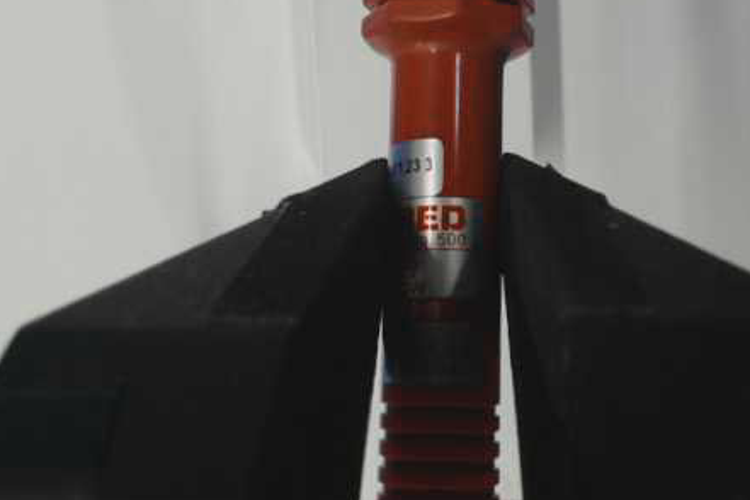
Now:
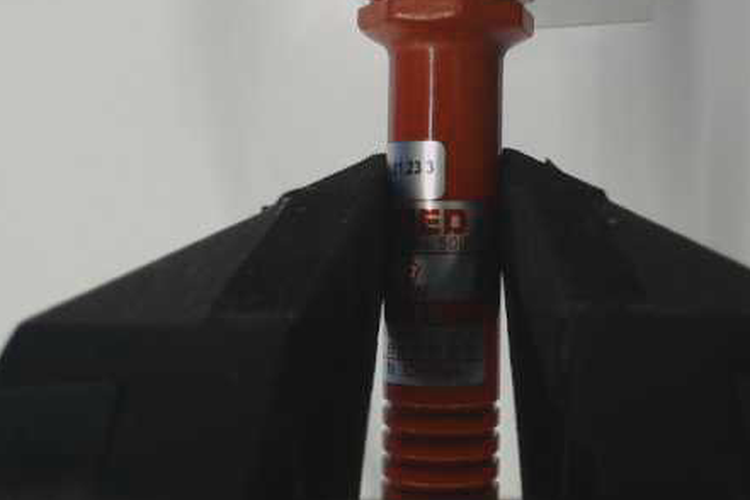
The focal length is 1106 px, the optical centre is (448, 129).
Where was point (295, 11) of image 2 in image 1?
[260, 169]
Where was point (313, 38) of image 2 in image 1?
[275, 190]
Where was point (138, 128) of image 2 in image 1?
[136, 263]
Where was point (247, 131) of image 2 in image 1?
hidden
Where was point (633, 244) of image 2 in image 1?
on the gripper
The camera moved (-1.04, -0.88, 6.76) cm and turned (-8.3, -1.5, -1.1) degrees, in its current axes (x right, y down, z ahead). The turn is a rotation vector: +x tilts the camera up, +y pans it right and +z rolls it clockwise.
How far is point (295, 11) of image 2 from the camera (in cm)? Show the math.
In image 1: (260, 169)
Lens distortion: small
Corrected for the turn = (260, 169) rotated by (8.3, 1.5, 1.1) degrees = (290, 5)
Shift in y = 5 - 11 = -6 px, too small to triangulate
Depth: about 23.4 cm
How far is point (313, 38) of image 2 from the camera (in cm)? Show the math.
In image 1: (275, 190)
Lens distortion: small
Corrected for the turn = (275, 190) rotated by (8.3, 1.5, 1.1) degrees = (305, 26)
Shift in y = 26 - 38 = -12 px
Pixels from centre = 26 - 129 = -103 px
Depth = (focal length * move down - pixels from centre * move ahead) / shift = (1106 * (-0.88) - (-103) * 6.76) / (-12) = (-973.28 - (-696.28)) / (-12) = -277 / (-12) = 23.1 cm
